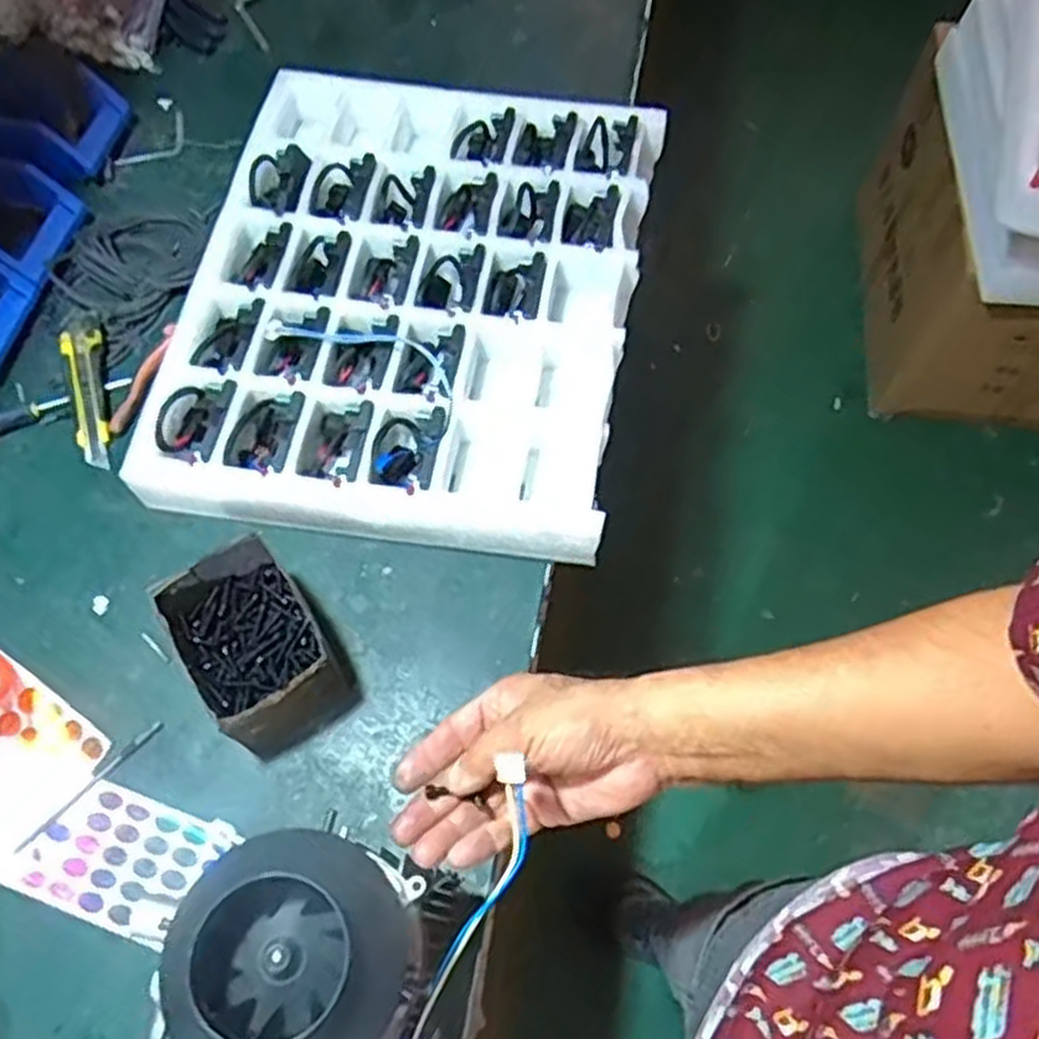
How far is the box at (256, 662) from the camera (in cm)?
71.4
